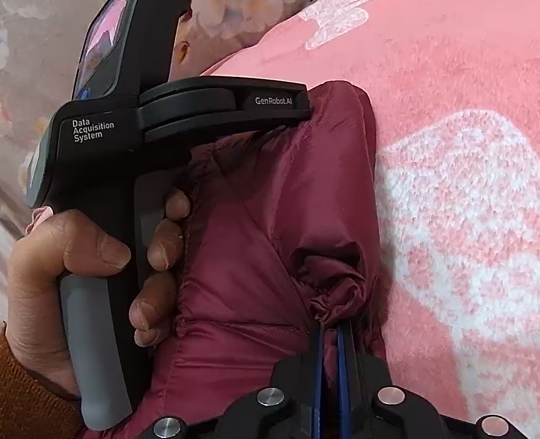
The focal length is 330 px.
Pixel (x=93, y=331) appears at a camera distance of 12.1 centimeters.
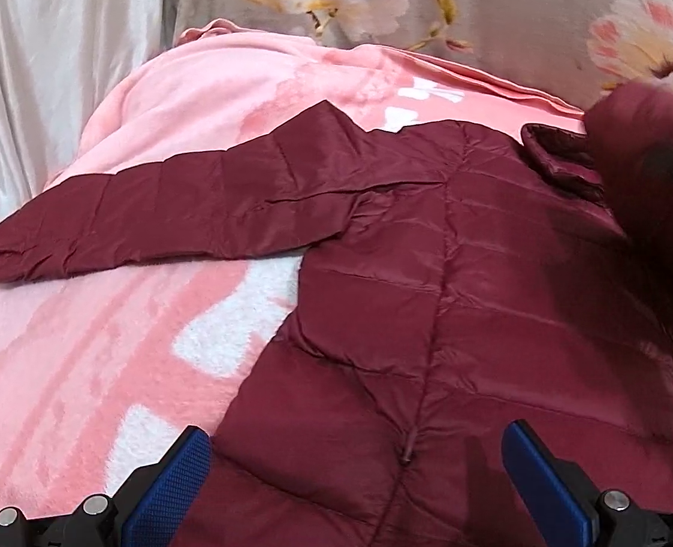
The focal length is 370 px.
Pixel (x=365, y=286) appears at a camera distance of 19.8 centimeters.
